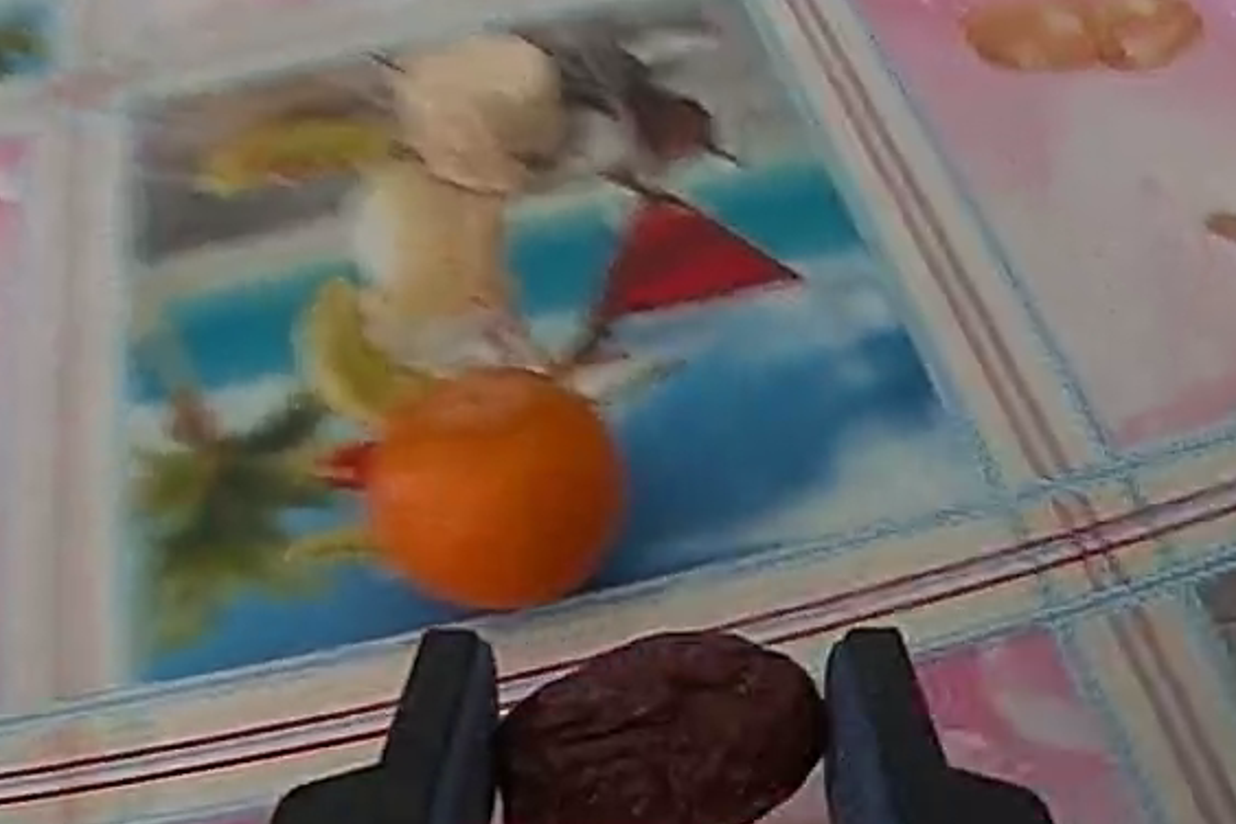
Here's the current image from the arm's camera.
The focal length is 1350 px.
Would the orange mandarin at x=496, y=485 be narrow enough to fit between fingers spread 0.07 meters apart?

Yes.

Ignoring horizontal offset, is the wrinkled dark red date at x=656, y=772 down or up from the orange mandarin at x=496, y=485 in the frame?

down

